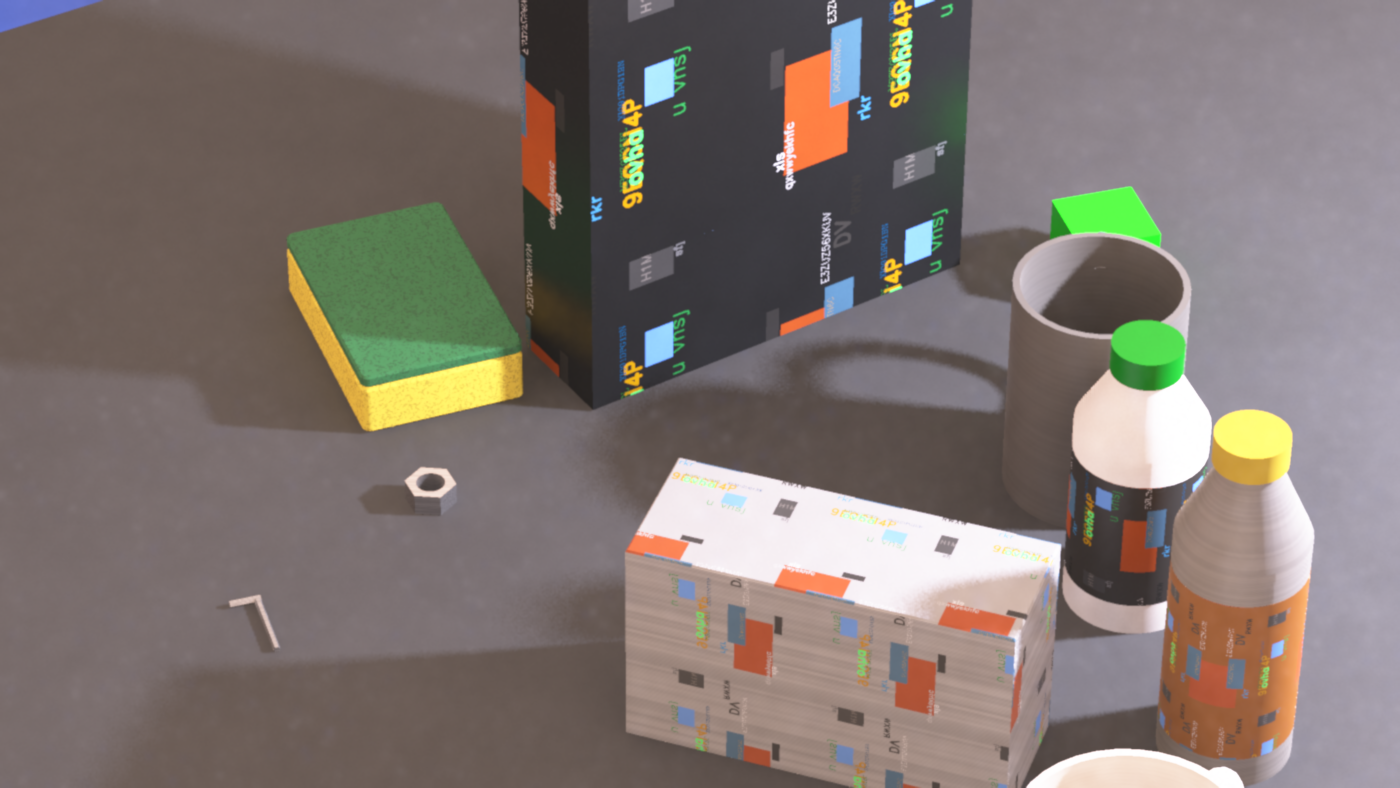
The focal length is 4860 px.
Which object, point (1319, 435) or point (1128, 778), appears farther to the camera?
point (1319, 435)

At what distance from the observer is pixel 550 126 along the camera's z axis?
206.9 centimetres

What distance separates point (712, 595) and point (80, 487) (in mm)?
329

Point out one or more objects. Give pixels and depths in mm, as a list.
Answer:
- sponge (404, 316): 2133 mm

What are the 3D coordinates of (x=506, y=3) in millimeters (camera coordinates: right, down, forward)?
(-95, -191, 2384)

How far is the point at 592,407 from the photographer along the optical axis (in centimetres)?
213.0

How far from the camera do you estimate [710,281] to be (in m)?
2.129

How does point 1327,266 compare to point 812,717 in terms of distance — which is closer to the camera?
point 812,717

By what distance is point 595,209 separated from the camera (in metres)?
2.065

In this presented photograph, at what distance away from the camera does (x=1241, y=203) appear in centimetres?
225.6

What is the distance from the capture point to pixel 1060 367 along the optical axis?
6.627 feet

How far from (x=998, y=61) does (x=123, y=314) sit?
0.452 metres

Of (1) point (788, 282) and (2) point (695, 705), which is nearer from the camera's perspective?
(2) point (695, 705)

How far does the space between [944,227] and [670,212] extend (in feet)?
0.531

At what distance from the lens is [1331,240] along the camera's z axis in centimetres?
223.3

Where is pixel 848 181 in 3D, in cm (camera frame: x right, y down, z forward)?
(6.5, -9.4, 214.4)

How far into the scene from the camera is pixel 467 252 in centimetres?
217.0

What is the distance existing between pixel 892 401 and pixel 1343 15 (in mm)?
384
